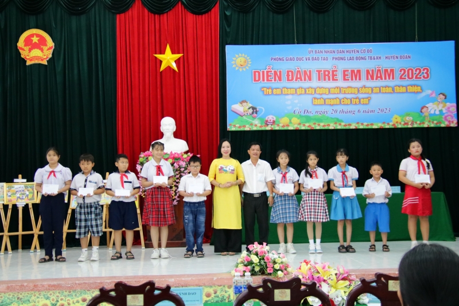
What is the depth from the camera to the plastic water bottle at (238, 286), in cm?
305.1
